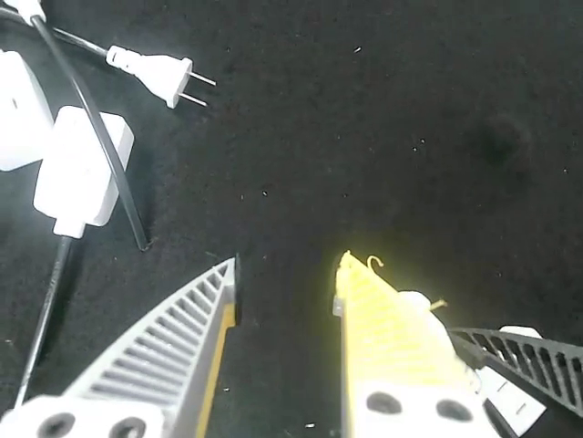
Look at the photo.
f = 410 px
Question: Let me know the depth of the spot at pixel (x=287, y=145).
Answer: 0.210 metres

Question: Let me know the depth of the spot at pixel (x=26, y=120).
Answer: 0.177 metres

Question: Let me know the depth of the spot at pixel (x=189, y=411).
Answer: 0.081 metres

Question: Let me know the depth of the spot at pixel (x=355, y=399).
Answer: 0.071 metres

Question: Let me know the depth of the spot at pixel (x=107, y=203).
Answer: 0.180 metres

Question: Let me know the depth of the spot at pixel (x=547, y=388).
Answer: 0.115 metres

